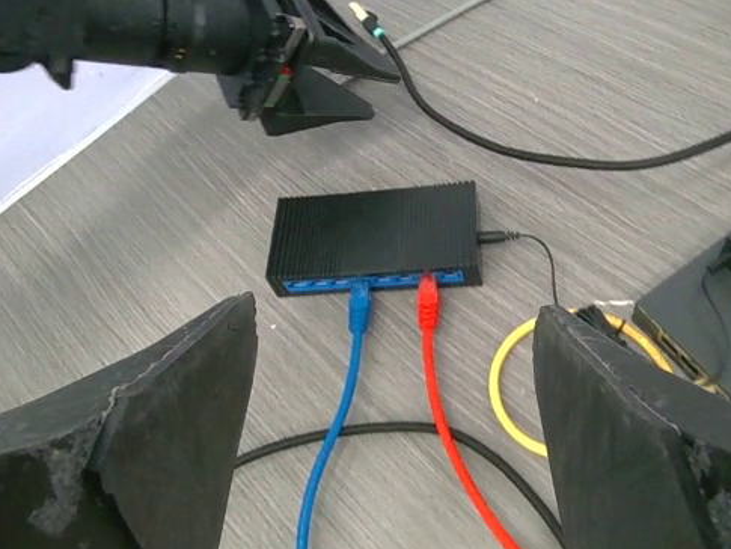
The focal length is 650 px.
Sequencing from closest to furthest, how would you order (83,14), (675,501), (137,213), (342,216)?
(675,501) < (83,14) < (342,216) < (137,213)

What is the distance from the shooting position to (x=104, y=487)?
0.079m

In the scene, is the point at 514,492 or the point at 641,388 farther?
the point at 514,492

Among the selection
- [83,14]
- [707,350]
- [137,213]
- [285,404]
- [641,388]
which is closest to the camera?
[641,388]

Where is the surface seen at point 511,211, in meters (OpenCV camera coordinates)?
(0.101, -0.043, 0.442)

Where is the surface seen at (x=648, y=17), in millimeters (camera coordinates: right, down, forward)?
(226, -205, 497)

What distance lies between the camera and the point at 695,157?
1.405 ft

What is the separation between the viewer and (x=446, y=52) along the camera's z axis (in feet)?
1.742

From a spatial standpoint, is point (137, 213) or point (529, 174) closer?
point (529, 174)

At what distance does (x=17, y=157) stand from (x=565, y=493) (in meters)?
0.637

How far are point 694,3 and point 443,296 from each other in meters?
0.319

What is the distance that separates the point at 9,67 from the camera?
30.4 cm

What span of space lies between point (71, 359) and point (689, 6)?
1.767ft

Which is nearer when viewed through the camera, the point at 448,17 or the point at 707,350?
the point at 707,350

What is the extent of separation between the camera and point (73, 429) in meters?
0.078

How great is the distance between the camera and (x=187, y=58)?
37.8cm

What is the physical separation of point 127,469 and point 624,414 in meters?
0.065

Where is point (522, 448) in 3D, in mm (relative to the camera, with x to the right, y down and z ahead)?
(89, 98, 368)

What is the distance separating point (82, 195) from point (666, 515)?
55.5 centimetres

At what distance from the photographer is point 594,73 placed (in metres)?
0.484

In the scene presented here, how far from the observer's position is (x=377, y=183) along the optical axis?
0.482 m

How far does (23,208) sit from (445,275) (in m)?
0.372

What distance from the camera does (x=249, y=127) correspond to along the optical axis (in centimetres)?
54.2
